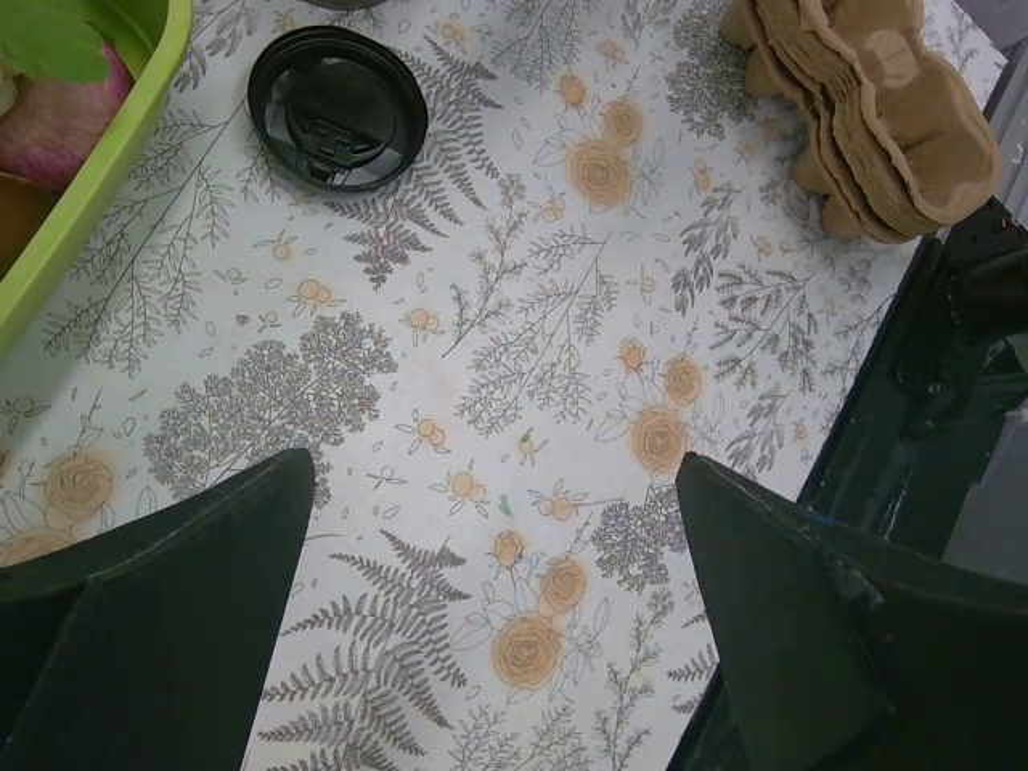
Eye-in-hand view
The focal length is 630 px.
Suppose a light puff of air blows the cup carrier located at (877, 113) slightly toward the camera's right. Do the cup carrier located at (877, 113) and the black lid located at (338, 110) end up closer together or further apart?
further apart
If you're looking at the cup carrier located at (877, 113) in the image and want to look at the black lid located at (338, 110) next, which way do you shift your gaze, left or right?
left
